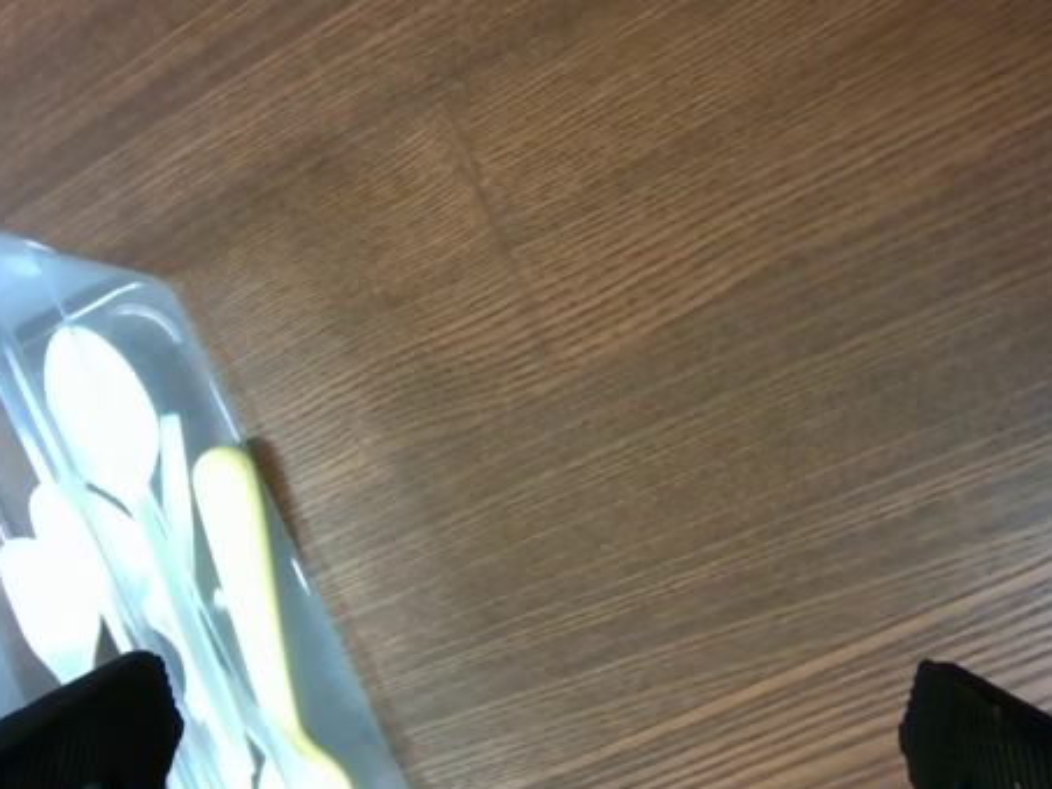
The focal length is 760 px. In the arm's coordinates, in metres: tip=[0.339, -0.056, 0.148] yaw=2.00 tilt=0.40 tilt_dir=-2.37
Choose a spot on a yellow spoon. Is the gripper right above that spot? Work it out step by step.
Yellow spoon: pixel (226, 480)
Going straight down, the gripper lands at: (605, 494)
Error right in the image ≈ -0.132 m
Error up in the image ≈ 0.001 m
Image right, in the arm's axes = (cos(yaw), sin(yaw)) = (cos(2.00), sin(2.00)) = (-0.416, 0.909)
Image up, in the arm's axes = (-sin(yaw), cos(yaw)) = (-0.909, -0.416)
Move = error right × image right + error up × image up = -0.132 × (-0.416, 0.909) + 0.001 × (-0.909, -0.416) = (0.054, -0.120) m
Goal = tip + move = (0.339, -0.056) + (0.054, -0.120) = (0.393, -0.176) m
Distance to move = √(0.054² + (-0.120)²) = 0.132 m
Lined up (within 0.02 m)? 0.132 ≥ 0.02, so no
